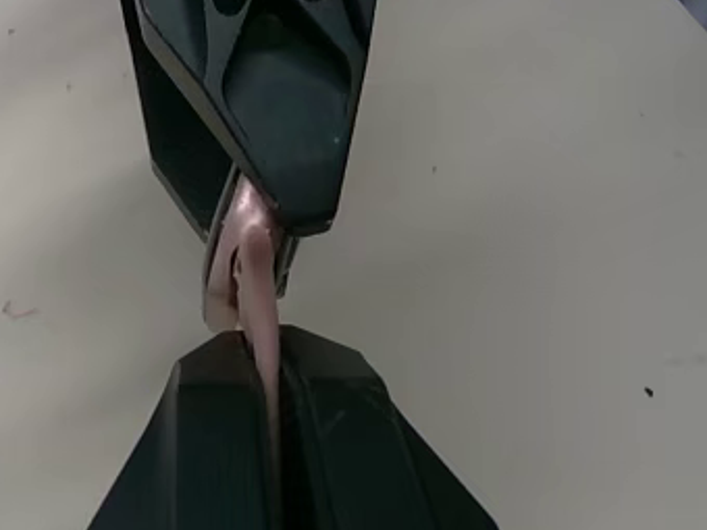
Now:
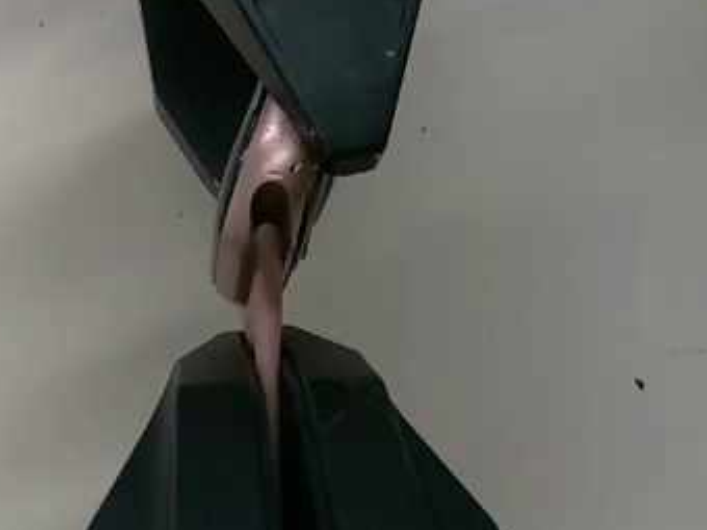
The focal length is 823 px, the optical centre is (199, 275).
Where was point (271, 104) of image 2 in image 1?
moved
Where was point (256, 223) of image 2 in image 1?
moved
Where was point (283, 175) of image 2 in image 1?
moved
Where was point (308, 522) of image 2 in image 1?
on the gripper
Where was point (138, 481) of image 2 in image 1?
on the gripper
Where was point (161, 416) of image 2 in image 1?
on the gripper
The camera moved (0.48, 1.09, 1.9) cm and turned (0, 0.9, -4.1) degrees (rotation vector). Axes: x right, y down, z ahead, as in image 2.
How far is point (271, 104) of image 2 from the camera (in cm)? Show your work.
Same point in image 1: it moved, so can't triangulate
Depth by eye ≈ 8.0 cm
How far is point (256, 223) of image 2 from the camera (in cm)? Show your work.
Same point in image 1: it moved, so can't triangulate
Depth by eye ≈ 8.3 cm
